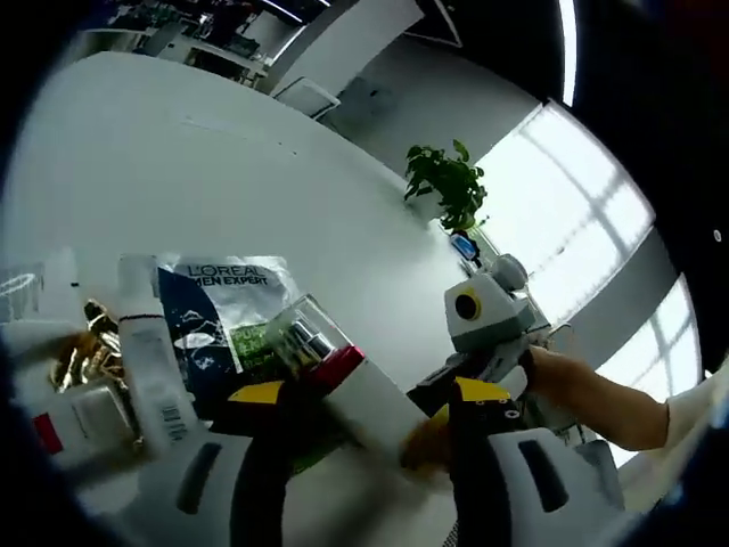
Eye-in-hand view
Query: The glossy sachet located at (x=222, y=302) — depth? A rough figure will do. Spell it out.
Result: Fourteen centimetres.
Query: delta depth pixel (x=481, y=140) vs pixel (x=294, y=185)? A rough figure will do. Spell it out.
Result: One hundred seventy-four centimetres.
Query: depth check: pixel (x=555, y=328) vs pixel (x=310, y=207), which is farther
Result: Pixel (x=555, y=328).
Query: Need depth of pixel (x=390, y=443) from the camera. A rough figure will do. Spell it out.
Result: Ten centimetres.
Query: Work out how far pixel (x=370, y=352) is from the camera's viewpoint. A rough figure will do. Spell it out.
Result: Twenty-one centimetres.
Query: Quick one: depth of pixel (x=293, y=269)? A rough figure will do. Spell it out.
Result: Twenty-one centimetres.
